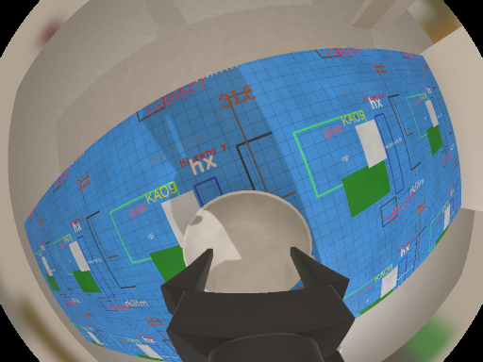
- What translation, sideways and vertical only, points the jaws at pixel (167,205)?
A: left: 114 mm and down: 37 mm
B: left: 114 mm and up: 37 mm
C: right: 114 mm and down: 37 mm
D: right: 114 mm and up: 37 mm
- B
- teleop check: sideways distance from claw to the bowl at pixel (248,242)?
- left: 2 mm
- I need to point straight at pixel (326,62). How much left/right, how much up/down?
A: left: 131 mm and up: 270 mm
B: left: 131 mm and down: 270 mm
C: right: 131 mm and up: 270 mm
D: right: 131 mm and down: 270 mm
- C
- Is the gripper's aim off pixel (228,249) by no more than 20 mm?
A: No
B: Yes
- A
- how far till the fingertips are even with the bowl
A: 82 mm
B: 141 mm
C: 47 mm
D: 28 mm
- C
- i need the depth for pixel (228,249)
A: 215 mm
B: 419 mm
- A
- How much reach is still needed along the approach axis to get level with pixel (326,62)?
A: 13 mm
B: 62 mm
C: 29 mm
D: 136 mm
- B
